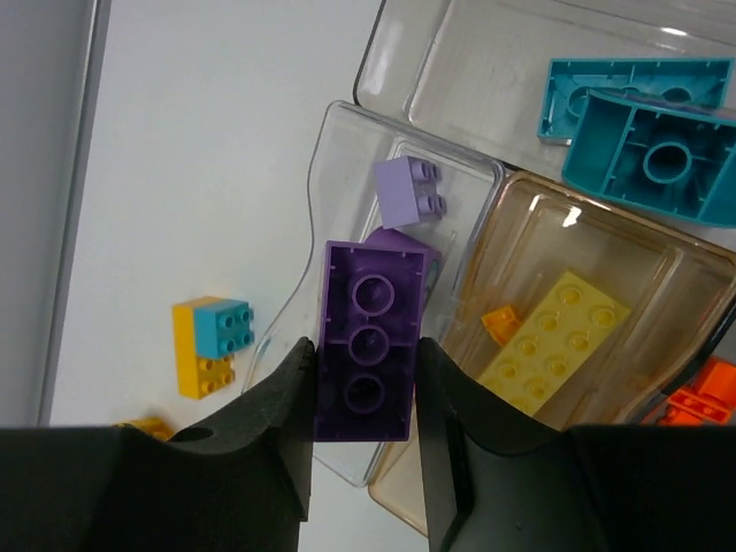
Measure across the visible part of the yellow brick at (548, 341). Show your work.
Real span ≈ 3.1 cm
Edge pixels: (524, 321), (579, 366)
Span in the image = sqrt((579 - 524)^2 + (366 - 321)^2) = 71 px
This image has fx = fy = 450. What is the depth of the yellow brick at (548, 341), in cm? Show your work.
Distance from the camera = focal length * real span / span in the image = 450 * 3.1 / 71 = 19.6 cm
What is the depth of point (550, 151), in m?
0.211
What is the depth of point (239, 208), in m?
0.297
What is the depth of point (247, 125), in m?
0.284
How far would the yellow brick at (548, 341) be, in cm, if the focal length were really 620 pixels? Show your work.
Distance from the camera = focal length * real span / span in the image = 620 * 3.1 / 71 = 27.1 cm
